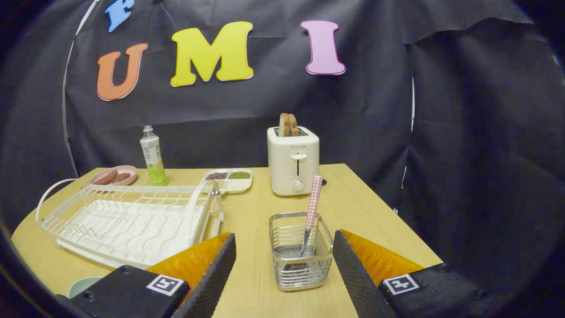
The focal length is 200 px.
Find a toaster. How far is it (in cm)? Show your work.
Pixel: (293, 152)
Opposite edges: (268, 160), (318, 160)
Apparent size = 318 - 268 = 50 px
Real size ~ 11.9 cm
Depth = focal length * real size / apparent size = 200 * 11.9 / 50 = 47.6 cm
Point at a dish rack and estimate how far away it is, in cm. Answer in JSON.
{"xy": [123, 225], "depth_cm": 28.9}
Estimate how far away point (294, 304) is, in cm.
18.9
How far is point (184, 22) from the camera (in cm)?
58.2
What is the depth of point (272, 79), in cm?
72.1
